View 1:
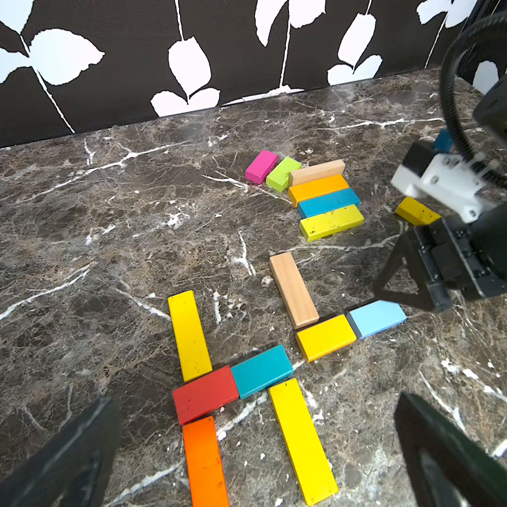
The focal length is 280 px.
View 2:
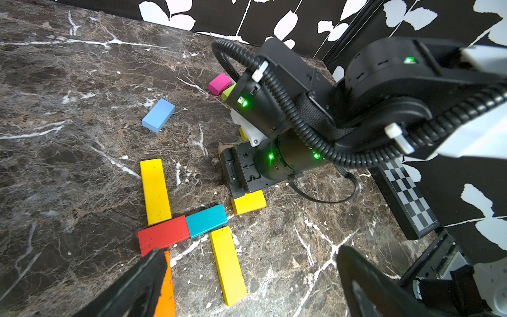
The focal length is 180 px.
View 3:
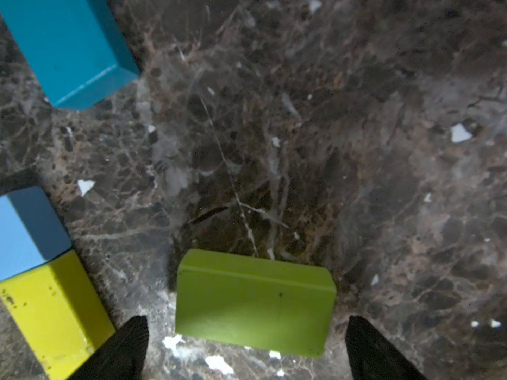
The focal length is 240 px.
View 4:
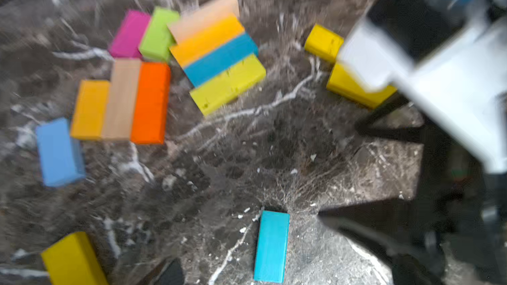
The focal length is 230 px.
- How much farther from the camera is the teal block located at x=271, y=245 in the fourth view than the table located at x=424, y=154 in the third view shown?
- 5.3 inches
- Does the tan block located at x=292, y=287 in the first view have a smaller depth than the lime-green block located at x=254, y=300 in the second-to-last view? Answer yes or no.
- no
